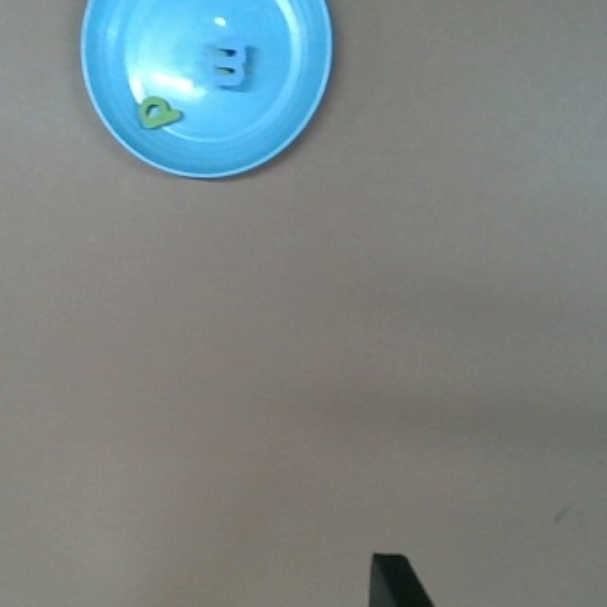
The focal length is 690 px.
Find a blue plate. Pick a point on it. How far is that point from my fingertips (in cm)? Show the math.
Where the fingertips would meet: at (166, 592), depth ≈ 16.4 cm
Blue plate: at (206, 27), depth ≈ 56.0 cm
Ahead = object depth - fingertip depth = 56.0 - 16.4 = 39.6 cm
Right of the fingertips ≈ 0.8 cm
Down from the fingertips ≈ -31.1 cm
Straight-line distance = √(ahead² + right² + down²) = √(39.6² + 0.8² + (-31.1)²) = 50.4 cm
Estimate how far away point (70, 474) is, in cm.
65.7
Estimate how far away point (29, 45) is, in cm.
57.6
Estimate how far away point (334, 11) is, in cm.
55.4
